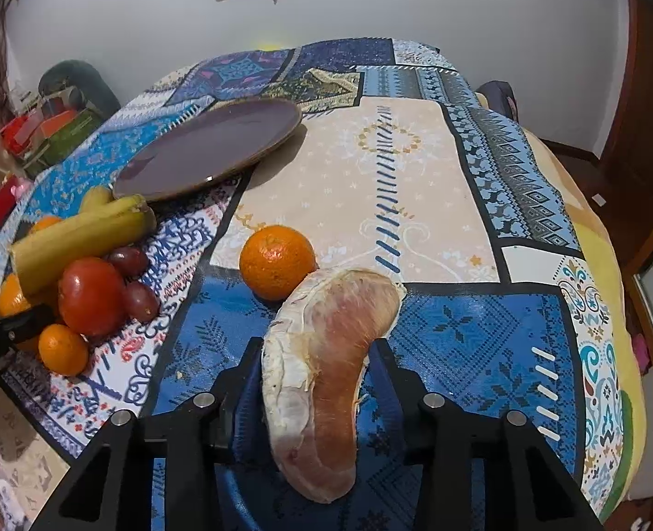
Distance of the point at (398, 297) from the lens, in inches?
5.2 in
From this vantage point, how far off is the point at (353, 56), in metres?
0.409 m
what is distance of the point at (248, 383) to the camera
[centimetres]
8.2 cm
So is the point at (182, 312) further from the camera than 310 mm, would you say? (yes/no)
no
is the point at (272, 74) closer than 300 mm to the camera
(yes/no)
no
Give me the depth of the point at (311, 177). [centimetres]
19.9 cm
